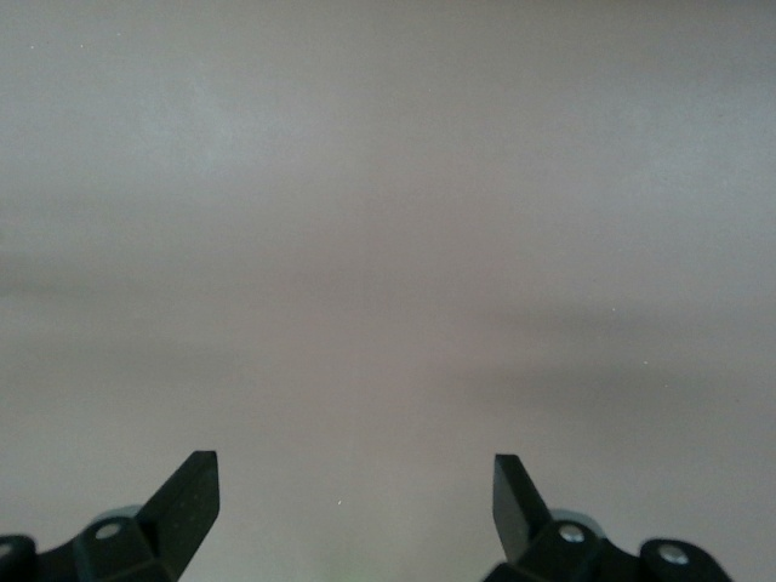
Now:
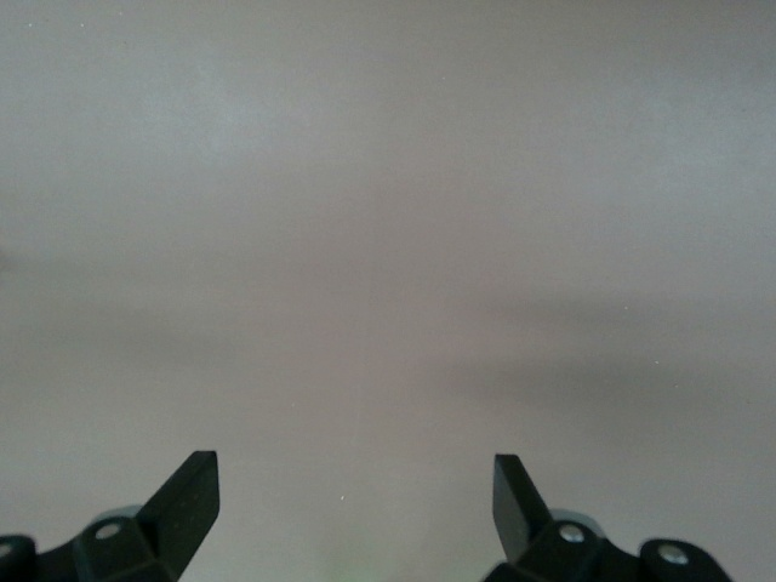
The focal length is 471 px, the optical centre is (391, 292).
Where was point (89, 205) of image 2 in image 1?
[89, 218]
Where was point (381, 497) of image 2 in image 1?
[377, 501]
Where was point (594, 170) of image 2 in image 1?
[578, 176]
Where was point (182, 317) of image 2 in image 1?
[180, 325]
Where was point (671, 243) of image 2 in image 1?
[655, 245]
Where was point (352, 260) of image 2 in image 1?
[344, 267]
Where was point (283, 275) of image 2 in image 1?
[277, 283]
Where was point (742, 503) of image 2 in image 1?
[734, 501]
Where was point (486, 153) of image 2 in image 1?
[473, 161]
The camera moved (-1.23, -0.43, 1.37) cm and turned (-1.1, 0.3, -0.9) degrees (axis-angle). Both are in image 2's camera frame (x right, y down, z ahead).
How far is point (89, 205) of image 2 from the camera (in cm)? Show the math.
Same point in image 1: (89, 218)
Lens distortion: small
Without the rotation = (89, 218) rotated by (1.1, -0.3, 0.9) degrees = (86, 204)
Shift in x = 86 − 89 = -3 px, too small to triangulate
Depth by eye ≈ 53.8 cm
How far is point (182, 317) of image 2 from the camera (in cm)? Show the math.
Same point in image 1: (180, 325)
Lens distortion: small
Without the rotation = (180, 325) rotated by (1.1, -0.3, 0.9) degrees = (177, 313)
Shift in x = 177 − 182 = -5 px, too small to triangulate
Depth by eye ≈ 56.3 cm
